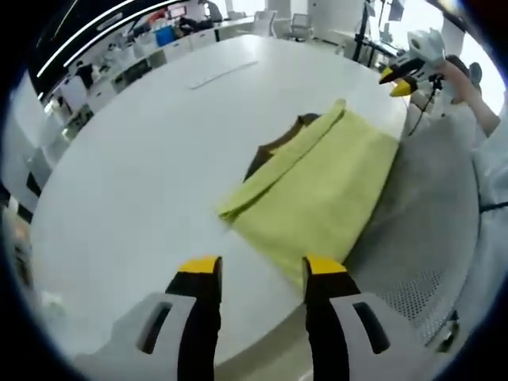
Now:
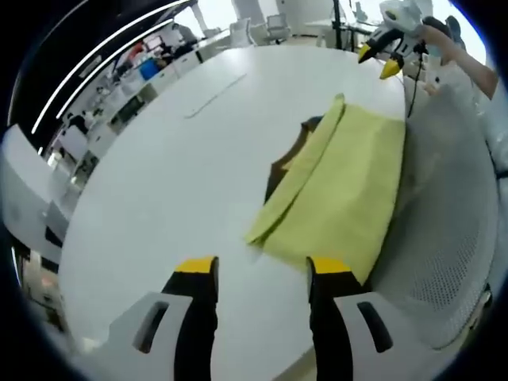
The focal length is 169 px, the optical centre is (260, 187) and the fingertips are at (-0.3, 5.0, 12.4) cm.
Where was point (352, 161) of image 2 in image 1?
[338, 162]
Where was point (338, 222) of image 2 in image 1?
[312, 215]
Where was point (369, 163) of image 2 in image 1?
[355, 169]
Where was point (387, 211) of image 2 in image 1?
[363, 217]
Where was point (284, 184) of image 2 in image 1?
[266, 167]
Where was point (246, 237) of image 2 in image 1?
[218, 209]
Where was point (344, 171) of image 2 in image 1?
[328, 169]
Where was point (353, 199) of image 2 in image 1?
[331, 198]
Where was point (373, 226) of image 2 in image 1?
[346, 227]
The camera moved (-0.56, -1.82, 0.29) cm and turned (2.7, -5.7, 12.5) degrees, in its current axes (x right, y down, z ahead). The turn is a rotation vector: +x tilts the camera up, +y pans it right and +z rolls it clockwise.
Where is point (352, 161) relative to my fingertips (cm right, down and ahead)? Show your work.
Same point in image 1: (338, 162)
Lens distortion: too large to triangulate
Depth by eye ≈ 25.0 cm
Right of the camera ≈ 15.2 cm
Down from the camera ≈ -4.3 cm
From the fingertips = (right, down, depth) − fingertips = (15.2, -4.3, 25.0) − (-0.3, 5.0, 12.4) = (15.5, -9.3, 12.6) cm
Between the fingers? no
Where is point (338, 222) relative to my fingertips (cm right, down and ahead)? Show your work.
Same point in image 1: (312, 215)
Lens distortion: too large to triangulate
Depth by eye ≈ 20.8 cm
Right of the camera ≈ 10.5 cm
Down from the camera ≈ 4.8 cm
From the fingertips = (right, down, depth) − fingertips = (10.5, 4.8, 20.8) − (-0.3, 5.0, 12.4) = (10.8, -0.2, 8.4) cm
Between the fingers? no
